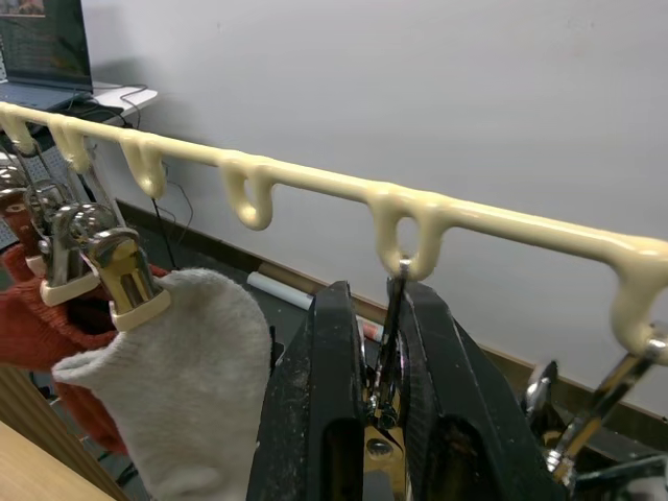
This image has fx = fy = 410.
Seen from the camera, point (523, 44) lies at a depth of 64.9 centimetres.
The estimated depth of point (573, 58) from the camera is 62.7 centimetres.
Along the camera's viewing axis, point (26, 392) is 41.1 centimetres out.
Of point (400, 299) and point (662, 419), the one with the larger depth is point (662, 419).
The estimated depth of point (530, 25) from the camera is 63.2 centimetres.
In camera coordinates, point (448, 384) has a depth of 6.5 centimetres.
